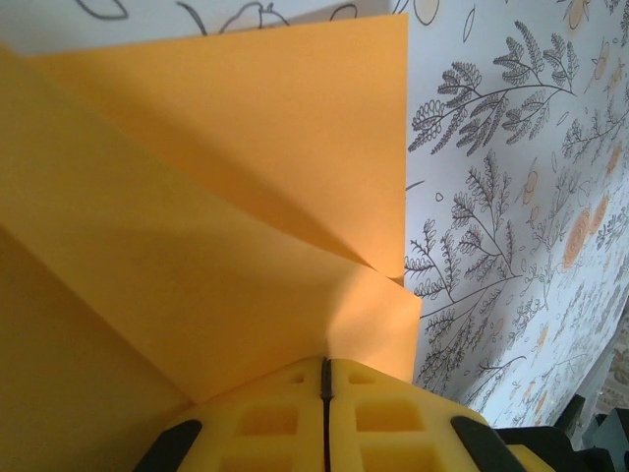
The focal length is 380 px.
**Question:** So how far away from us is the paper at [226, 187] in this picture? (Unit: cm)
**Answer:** 6.3 centimetres

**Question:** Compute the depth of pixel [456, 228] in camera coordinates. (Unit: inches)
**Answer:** 4.8 inches

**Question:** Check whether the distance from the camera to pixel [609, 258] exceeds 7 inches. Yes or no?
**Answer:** Yes

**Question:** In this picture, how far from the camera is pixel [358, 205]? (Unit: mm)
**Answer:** 85 millimetres

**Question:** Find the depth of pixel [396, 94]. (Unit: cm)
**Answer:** 8.2 centimetres

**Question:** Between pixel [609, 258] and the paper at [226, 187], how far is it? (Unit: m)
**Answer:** 0.378 metres

